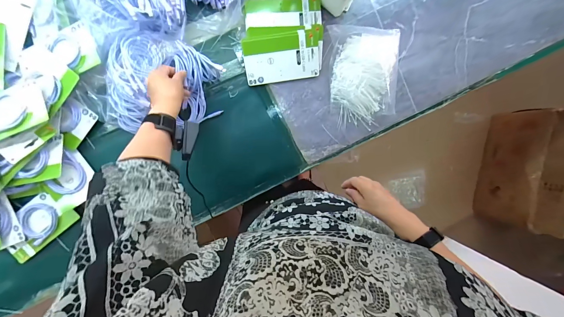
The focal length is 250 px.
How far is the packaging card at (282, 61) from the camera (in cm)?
60.7
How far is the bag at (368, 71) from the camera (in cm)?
63.6
